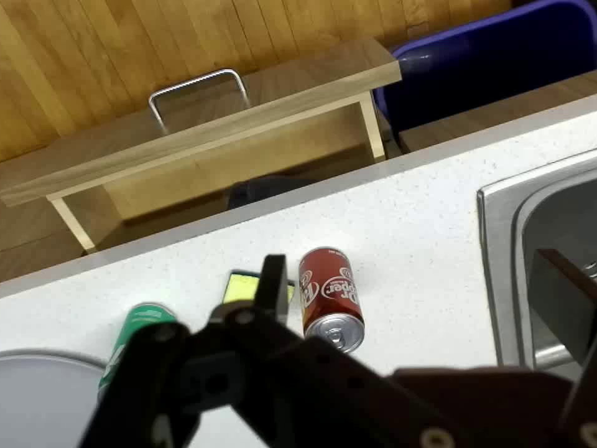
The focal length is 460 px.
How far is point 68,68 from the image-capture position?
1.21 metres

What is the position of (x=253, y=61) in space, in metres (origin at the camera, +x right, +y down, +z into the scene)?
(-0.116, -0.423, 1.198)

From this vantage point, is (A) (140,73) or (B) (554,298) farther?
(A) (140,73)

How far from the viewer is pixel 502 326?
562 millimetres

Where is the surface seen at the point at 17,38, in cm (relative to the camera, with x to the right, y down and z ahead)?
(-69.9, -46.2, 118.0)

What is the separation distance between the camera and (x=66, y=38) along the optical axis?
1173 millimetres

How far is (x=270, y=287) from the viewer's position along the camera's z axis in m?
0.13

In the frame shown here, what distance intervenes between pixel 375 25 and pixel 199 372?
119.9 cm

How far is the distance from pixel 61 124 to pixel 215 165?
2.929 ft

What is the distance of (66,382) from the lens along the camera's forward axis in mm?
561

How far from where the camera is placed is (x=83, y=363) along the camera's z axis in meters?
0.55

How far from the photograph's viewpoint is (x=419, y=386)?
92 millimetres

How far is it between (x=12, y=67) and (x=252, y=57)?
2.022 ft

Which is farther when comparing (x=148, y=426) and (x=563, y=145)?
(x=563, y=145)

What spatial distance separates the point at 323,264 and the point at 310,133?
0.20 meters

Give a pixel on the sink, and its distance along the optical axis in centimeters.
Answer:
(499, 248), 50.1 centimeters

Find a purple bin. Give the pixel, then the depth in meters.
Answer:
(493, 56), 0.741 meters

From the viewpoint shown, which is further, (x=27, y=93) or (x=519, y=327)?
(x=27, y=93)

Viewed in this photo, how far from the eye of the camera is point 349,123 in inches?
22.65
